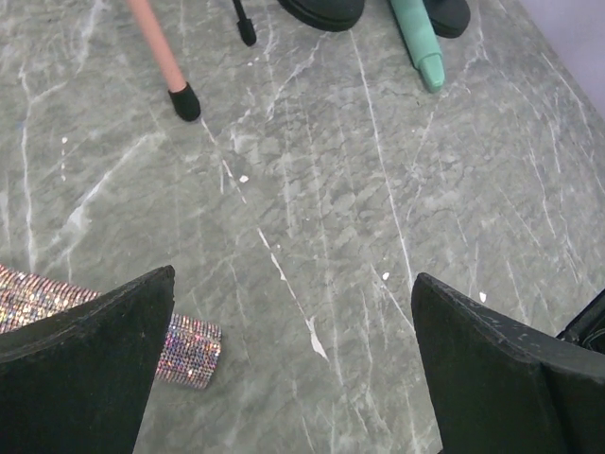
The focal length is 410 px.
1. The spot at <342, 178> — depth? Reply in plain English.
From the lens, the spot at <342, 178> is about 36.8 cm away.
2. Please estimate how far the spot at <527, 91> lies from the spot at <22, 119>. Reply in plain English.
The spot at <527, 91> and the spot at <22, 119> are 58.5 cm apart.
3. depth from camera for the spot at <527, 91>
Reply in plain English.
The distance from the camera to the spot at <527, 91> is 55.6 cm.
4. Which one is closer to the lens, the spot at <35, 174> or the spot at <289, 222>, in this image? Reply in plain English.
Of the spot at <35, 174> and the spot at <289, 222>, the camera is closer to the spot at <35, 174>.
5. The spot at <468, 323> closer than the spot at <13, 375>?
No.
6. What is the depth value of the spot at <22, 119>? Reply in plain English.
The spot at <22, 119> is at a depth of 27.8 cm.
